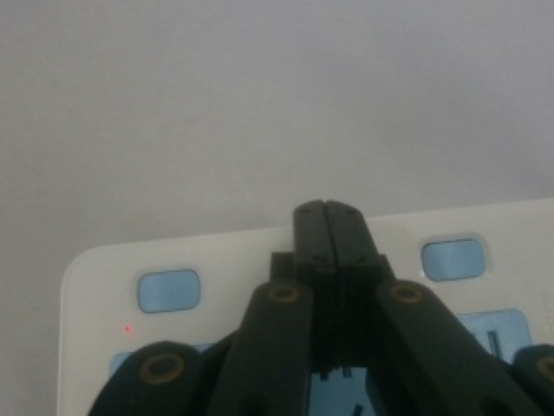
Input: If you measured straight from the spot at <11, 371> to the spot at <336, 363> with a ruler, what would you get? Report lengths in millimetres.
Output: 120 millimetres.
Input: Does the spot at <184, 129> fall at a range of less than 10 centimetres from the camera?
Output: No.
